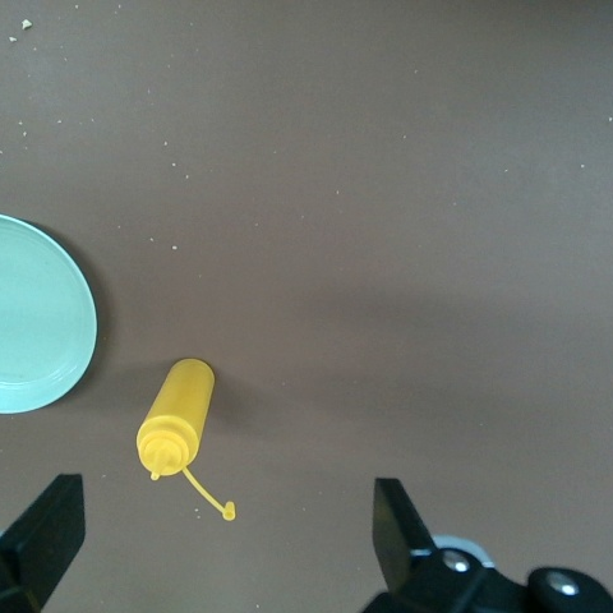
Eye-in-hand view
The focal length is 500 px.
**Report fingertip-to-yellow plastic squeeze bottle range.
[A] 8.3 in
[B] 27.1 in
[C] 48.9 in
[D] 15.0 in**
[A]

